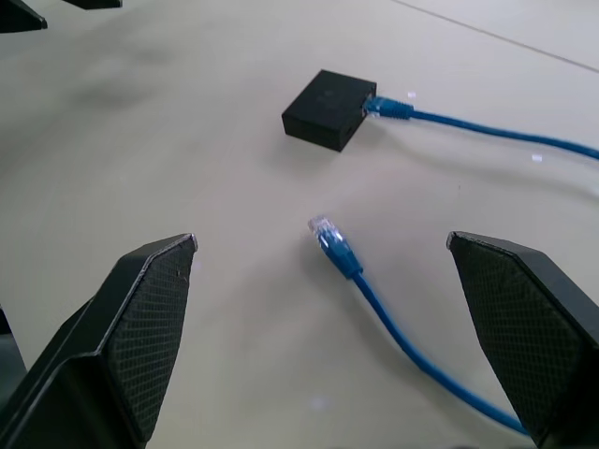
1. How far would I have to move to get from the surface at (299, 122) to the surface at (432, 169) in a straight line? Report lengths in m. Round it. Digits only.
0.09
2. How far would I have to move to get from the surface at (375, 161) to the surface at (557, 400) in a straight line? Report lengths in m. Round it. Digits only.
0.18
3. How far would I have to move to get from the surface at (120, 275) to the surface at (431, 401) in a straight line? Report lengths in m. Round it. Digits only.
0.13
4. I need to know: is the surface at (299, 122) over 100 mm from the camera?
Yes.
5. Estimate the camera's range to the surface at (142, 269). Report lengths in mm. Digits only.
72
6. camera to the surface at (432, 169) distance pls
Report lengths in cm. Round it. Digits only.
21
